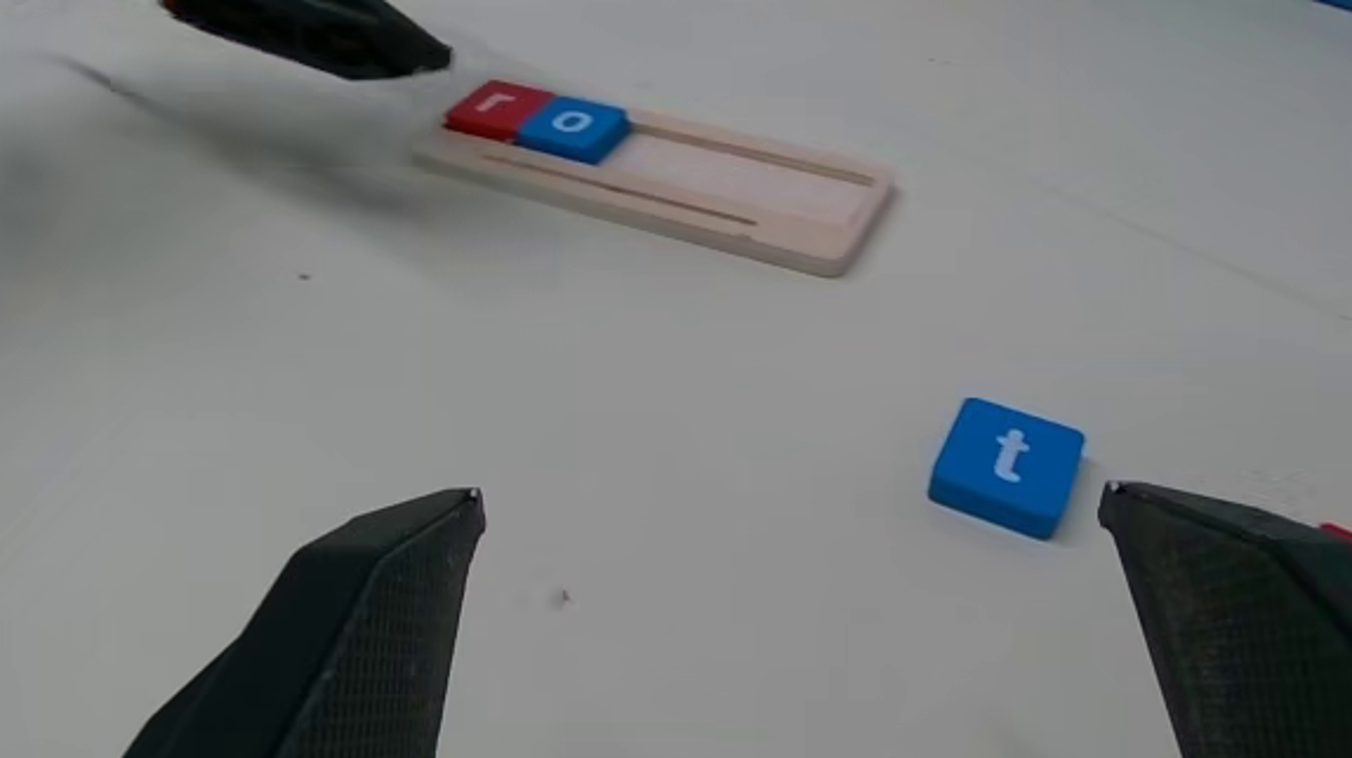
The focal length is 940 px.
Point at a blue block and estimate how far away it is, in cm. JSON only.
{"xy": [1009, 464], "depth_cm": 22.1}
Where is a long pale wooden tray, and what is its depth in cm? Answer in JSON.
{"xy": [785, 205], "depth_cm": 31.3}
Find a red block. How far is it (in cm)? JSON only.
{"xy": [495, 107], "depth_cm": 34.1}
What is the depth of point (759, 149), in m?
0.329
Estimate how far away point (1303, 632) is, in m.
0.070
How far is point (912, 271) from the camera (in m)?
0.292
